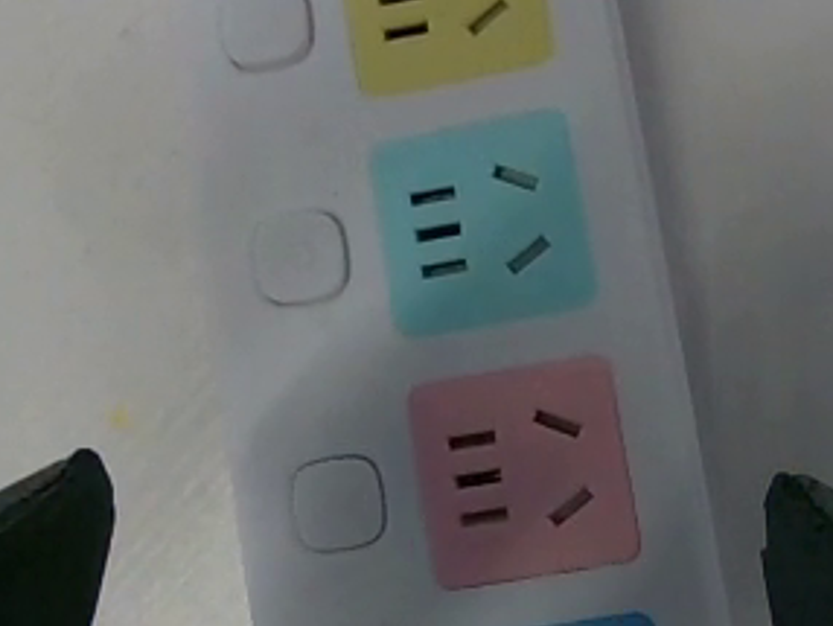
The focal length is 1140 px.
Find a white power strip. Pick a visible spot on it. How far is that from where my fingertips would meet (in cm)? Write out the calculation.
Where the fingertips would meet: pixel (433, 495), depth: about 14.9 cm
White power strip: pixel (493, 612), depth: about 18.3 cm
Ahead = object depth - fingertip depth = 18.3 - 14.9 = 3.4 cm
Right of the fingertips: about 0.8 cm
Down from the fingertips: about 2.3 cm
Distance = sqrt(ahead^2 + right^2 + down^2) = sqrt(3.4^2 + 0.8^2 + 2.3^2) = 4.2 cm
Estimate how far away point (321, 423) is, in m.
0.189
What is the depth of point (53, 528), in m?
0.132
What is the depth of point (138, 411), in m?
0.224
